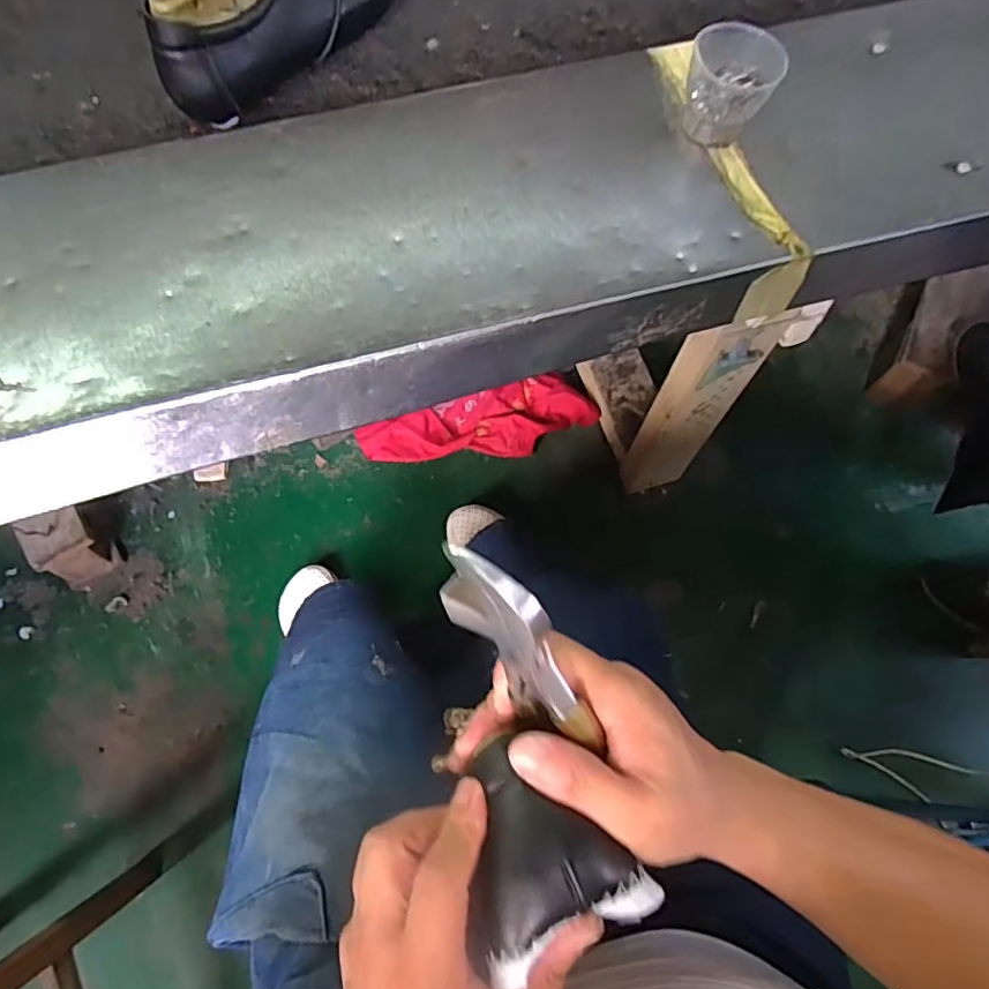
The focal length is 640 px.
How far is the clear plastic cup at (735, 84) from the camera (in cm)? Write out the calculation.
Edges: (728, 21), (728, 144)
Actual span ≈ 8.7 cm
Span in pixels = 144 - 21 = 123 px
Depth = focal length × actual span / span in pixels = 640 × 8.7 / 123 = 45.3 cm
